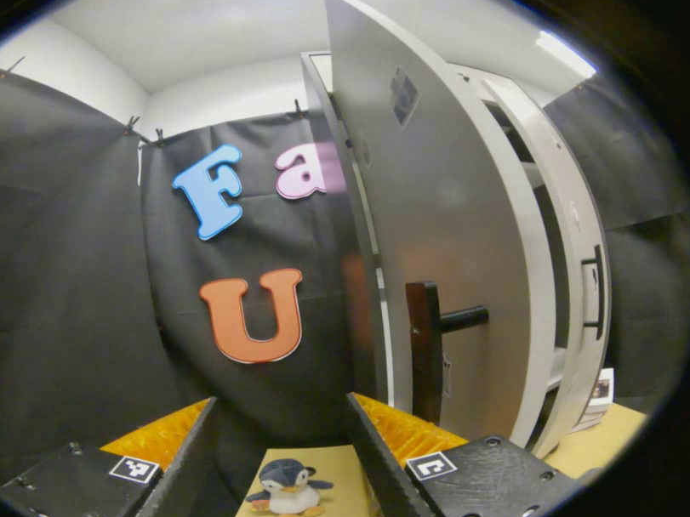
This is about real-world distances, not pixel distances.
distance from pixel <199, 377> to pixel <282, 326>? 344 millimeters.
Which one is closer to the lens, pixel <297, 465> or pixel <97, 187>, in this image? Pixel <297, 465>.
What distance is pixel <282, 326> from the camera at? 783 millimeters.
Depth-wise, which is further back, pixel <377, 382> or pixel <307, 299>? Pixel <307, 299>.
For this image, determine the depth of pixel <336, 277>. 826 millimeters.
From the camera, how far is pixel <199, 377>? 706 millimeters.
